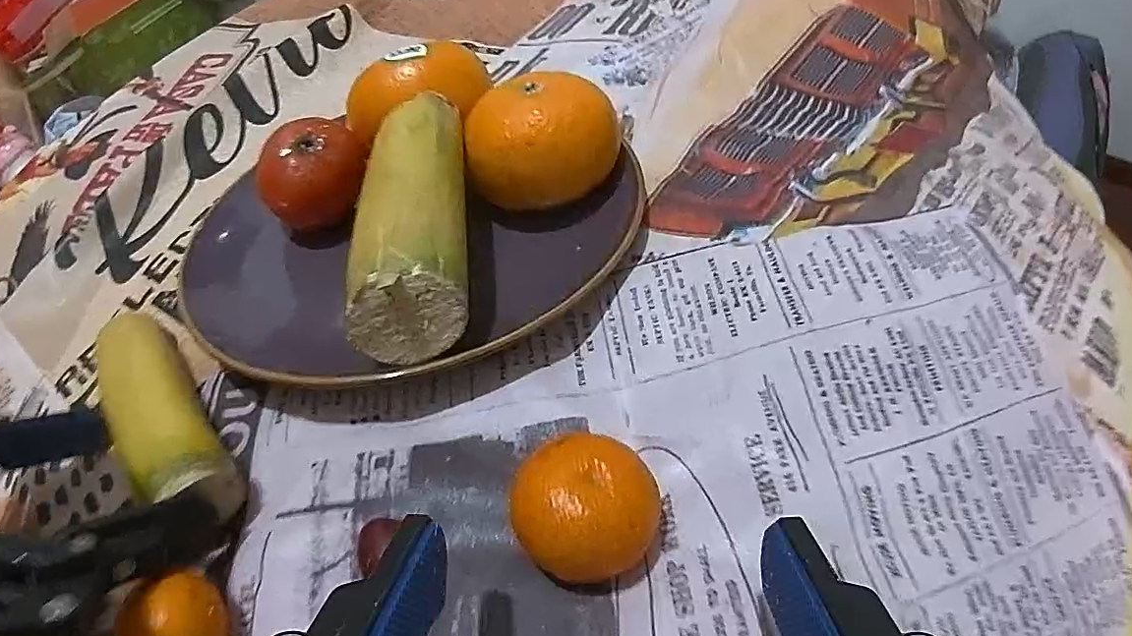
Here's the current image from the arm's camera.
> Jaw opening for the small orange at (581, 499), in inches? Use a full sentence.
The estimated width of the small orange at (581, 499) is 1.4 in.
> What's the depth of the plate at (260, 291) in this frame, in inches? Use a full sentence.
The plate at (260, 291) lies at roughly 8.5 in from the camera.
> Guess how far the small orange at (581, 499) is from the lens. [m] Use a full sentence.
From the lens, the small orange at (581, 499) is about 0.140 m away.
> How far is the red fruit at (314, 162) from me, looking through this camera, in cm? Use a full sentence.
The red fruit at (314, 162) lies at roughly 21.1 cm from the camera.
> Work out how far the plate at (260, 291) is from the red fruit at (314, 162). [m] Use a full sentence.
The Euclidean distance from the plate at (260, 291) to the red fruit at (314, 162) measures 0.056 m.
